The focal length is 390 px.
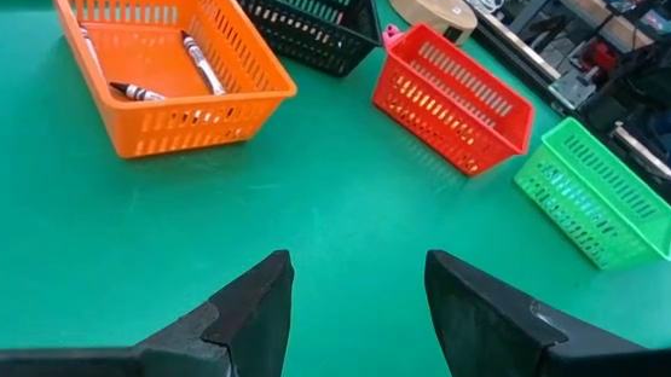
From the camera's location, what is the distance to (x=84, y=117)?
0.237 meters

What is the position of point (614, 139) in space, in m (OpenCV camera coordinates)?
(0.408, -0.071, 0.584)

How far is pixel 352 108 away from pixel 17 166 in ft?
0.854

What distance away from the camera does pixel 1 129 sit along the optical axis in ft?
0.685

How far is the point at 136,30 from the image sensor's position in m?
0.297

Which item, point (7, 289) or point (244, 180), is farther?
point (244, 180)

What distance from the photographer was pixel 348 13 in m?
0.419

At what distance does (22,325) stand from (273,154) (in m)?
0.180

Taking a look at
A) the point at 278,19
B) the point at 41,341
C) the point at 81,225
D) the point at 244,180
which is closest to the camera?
the point at 41,341

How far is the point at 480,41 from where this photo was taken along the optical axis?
0.625 m

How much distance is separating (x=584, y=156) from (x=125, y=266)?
46.4 cm

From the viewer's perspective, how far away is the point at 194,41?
306 millimetres

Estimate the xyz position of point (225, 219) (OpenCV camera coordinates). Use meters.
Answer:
(-0.068, 0.019, 0.240)

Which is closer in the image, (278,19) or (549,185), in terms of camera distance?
(278,19)

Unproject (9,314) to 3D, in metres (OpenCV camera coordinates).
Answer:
(-0.141, 0.055, 0.161)

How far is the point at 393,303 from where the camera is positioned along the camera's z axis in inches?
10.17

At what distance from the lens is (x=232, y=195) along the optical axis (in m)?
0.254

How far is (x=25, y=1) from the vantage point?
273 millimetres

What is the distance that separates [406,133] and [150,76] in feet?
0.759

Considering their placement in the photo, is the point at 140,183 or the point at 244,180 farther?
the point at 244,180

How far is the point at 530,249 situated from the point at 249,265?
0.265 metres

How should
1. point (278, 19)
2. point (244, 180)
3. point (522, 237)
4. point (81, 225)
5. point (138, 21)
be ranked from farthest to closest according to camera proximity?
point (522, 237) > point (278, 19) > point (138, 21) > point (244, 180) > point (81, 225)

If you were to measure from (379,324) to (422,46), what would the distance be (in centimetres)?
30.4
